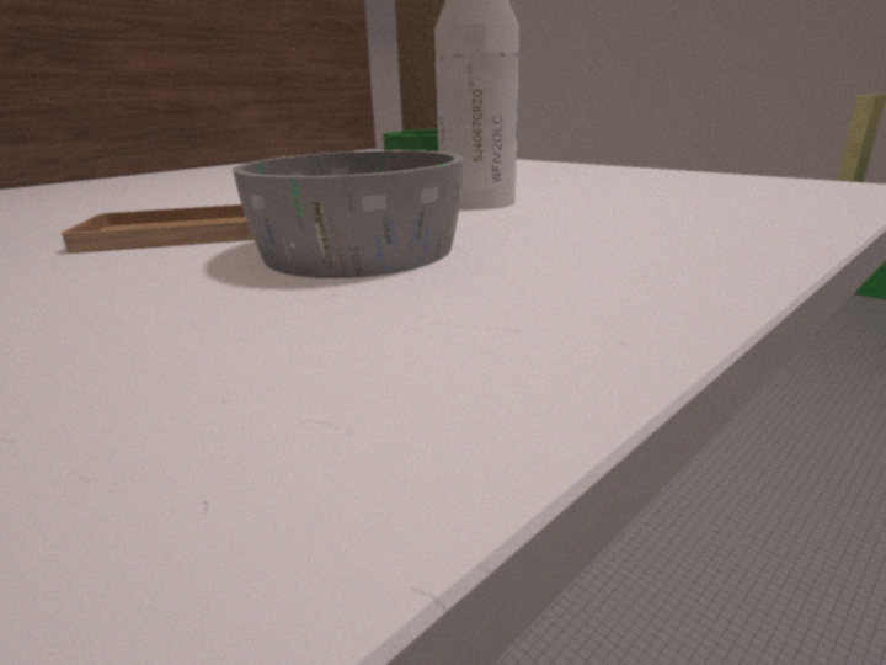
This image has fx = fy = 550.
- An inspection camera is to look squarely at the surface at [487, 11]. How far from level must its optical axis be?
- 26°
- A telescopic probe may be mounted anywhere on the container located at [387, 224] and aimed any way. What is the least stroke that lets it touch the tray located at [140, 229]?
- 2.2 cm
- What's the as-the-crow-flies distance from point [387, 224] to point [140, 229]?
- 17.6 cm
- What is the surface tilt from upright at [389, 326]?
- 90°
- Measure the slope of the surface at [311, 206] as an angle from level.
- 84°
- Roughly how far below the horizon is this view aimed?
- 23°
